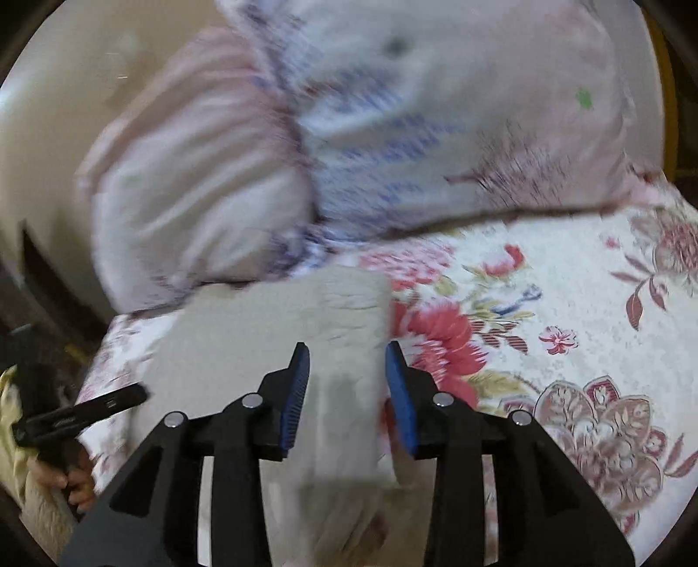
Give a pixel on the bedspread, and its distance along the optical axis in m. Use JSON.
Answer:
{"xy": [567, 305], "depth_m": 0.163}

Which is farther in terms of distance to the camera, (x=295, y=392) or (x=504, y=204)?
(x=504, y=204)

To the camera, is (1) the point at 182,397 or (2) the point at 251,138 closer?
(1) the point at 182,397

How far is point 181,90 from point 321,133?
0.601ft

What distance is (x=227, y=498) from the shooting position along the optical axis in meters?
0.04

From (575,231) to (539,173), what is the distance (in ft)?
0.26

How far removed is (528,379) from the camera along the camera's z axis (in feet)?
0.47

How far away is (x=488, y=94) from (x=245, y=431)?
26.6 centimetres

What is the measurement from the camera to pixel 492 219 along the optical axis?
26.1 centimetres

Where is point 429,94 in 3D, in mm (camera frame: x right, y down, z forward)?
(68, -160, 176)

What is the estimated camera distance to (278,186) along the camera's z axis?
0.28 m

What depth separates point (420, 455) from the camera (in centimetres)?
6.5

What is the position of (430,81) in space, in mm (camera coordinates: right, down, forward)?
(69, -171, 168)

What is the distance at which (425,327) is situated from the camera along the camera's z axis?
20.5 cm

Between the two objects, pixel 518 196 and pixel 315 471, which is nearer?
pixel 315 471

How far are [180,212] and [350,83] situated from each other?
23.5cm

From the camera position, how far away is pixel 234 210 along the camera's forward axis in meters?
0.27

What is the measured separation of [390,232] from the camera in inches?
10.92
